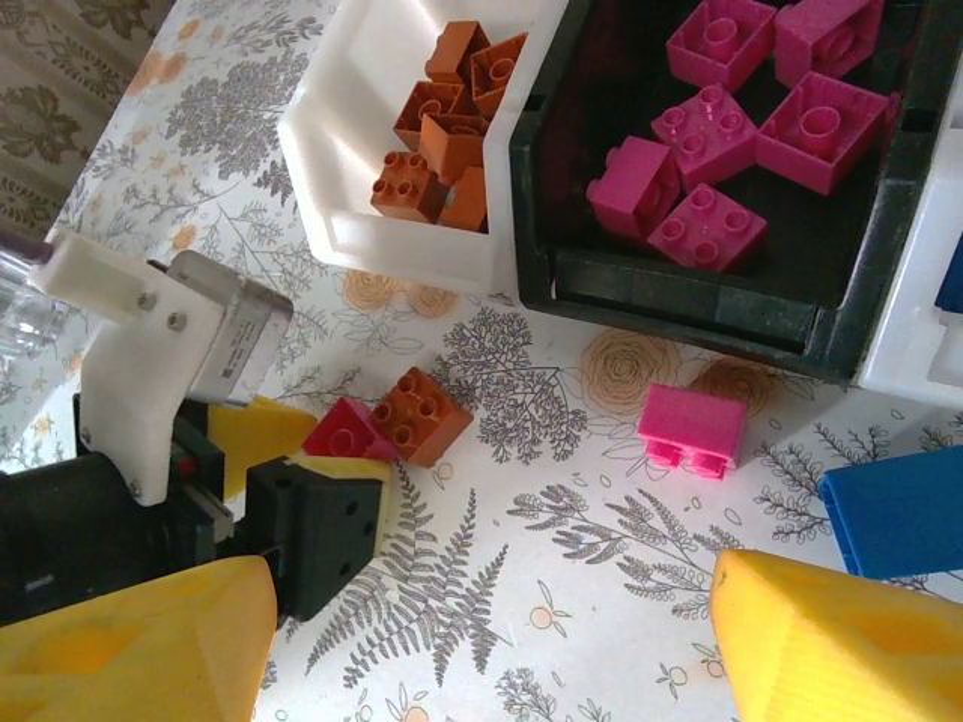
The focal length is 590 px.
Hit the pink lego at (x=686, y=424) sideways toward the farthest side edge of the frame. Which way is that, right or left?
left
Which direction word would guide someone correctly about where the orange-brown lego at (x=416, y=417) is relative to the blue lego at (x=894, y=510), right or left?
left
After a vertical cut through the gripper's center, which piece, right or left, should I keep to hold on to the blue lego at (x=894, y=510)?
right
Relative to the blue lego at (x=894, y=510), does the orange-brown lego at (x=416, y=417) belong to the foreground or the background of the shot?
the background
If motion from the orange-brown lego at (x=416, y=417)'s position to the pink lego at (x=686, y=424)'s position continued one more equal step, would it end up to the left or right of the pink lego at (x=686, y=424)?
right
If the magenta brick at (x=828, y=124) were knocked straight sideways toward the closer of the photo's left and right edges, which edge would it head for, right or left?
right
